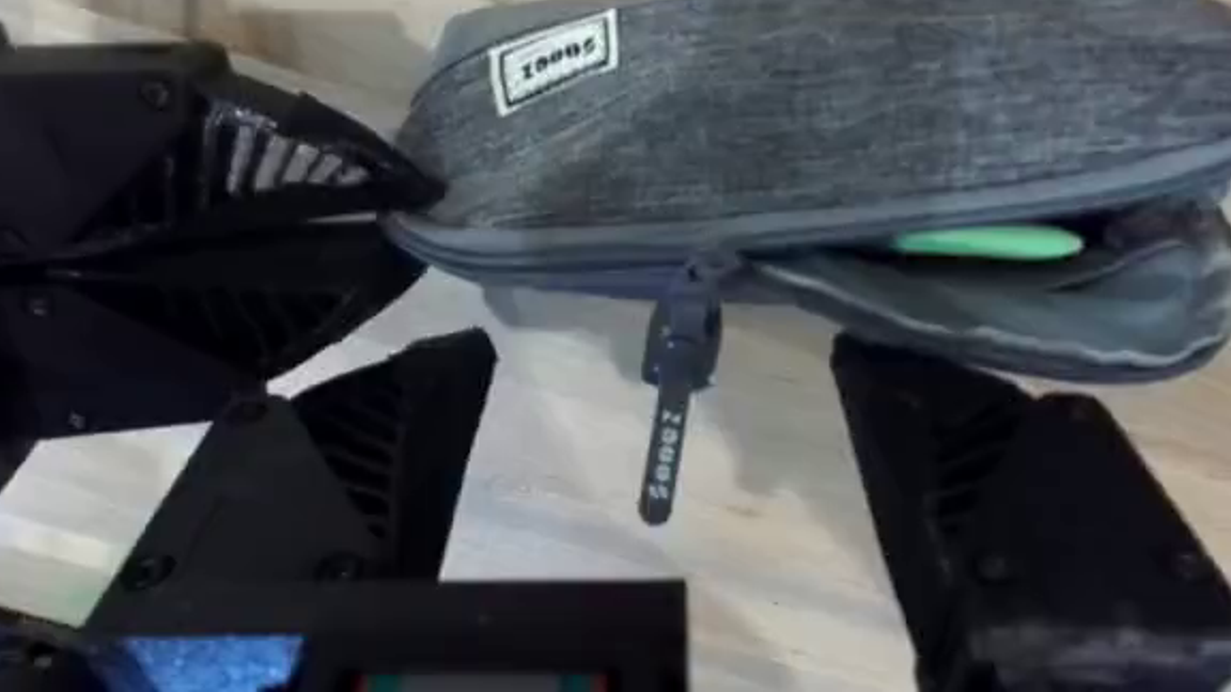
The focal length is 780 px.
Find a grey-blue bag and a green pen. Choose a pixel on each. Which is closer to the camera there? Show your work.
Grey-blue bag: at (885, 95), depth ≈ 17.7 cm
Green pen: at (990, 244), depth ≈ 21.4 cm
Compare the depths: 17.7 < 21.4
Closer to the camera: grey-blue bag
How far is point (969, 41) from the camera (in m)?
0.178
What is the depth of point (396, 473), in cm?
13.4
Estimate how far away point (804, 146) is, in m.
0.178
